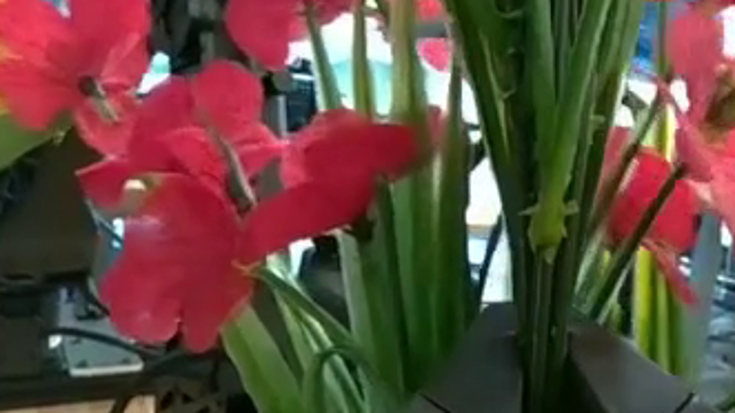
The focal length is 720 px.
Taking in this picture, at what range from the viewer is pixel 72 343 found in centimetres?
58.7

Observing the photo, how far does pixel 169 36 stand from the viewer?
0.324 m

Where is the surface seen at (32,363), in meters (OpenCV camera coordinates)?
(-0.243, 0.116, 0.568)

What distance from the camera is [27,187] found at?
0.502 m

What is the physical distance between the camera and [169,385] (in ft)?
1.077

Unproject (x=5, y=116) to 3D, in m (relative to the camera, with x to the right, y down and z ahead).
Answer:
(-0.076, -0.019, 0.166)

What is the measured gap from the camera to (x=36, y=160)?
0.492 m

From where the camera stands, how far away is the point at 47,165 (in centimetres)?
49.4

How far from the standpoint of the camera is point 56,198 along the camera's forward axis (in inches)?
20.10

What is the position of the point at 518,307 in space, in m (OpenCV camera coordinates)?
(0.020, 0.013, 0.091)

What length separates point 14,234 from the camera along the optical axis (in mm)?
513

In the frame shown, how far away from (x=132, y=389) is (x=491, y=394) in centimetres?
56.1

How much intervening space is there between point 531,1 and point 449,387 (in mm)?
45

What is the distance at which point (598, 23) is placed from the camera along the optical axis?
83 millimetres
